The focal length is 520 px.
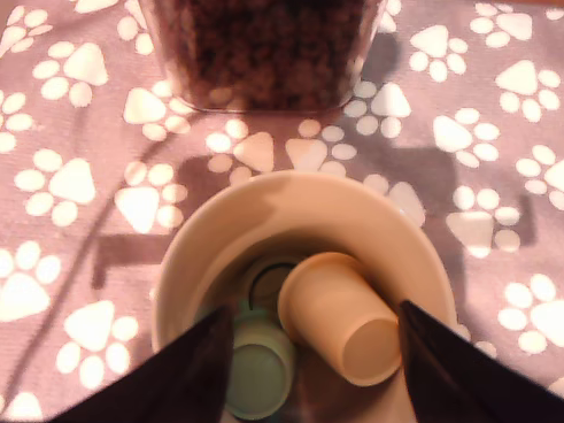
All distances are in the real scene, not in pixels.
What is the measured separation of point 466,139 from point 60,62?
0.643 feet

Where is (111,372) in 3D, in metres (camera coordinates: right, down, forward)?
(-0.066, 0.063, 0.205)

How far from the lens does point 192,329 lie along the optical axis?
0.11 m

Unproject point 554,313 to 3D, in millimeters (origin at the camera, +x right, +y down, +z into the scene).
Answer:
(115, 43, 218)

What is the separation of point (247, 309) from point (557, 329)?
13.0 cm

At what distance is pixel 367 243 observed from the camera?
0.562 ft

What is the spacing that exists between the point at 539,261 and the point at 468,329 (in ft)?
0.15

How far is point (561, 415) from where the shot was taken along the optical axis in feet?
0.24

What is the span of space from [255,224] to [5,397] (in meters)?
0.12

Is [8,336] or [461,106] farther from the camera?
[461,106]

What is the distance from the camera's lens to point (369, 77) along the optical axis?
0.845 feet

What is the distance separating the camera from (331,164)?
0.782 ft

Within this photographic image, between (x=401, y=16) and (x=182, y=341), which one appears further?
(x=401, y=16)

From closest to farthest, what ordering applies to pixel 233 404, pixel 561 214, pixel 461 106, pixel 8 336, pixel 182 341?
pixel 182 341
pixel 233 404
pixel 8 336
pixel 561 214
pixel 461 106

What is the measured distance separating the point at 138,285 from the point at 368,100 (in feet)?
0.45

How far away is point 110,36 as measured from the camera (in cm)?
25.4

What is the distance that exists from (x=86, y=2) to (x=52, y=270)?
0.14 meters

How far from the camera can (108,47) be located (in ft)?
0.83

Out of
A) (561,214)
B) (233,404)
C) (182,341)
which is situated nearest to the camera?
(182,341)

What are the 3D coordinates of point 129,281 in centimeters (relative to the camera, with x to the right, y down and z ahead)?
(-6.3, 2.9, 21.7)

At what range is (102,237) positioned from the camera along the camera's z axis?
0.22 metres

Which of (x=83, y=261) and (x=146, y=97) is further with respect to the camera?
(x=146, y=97)

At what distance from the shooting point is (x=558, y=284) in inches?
8.70
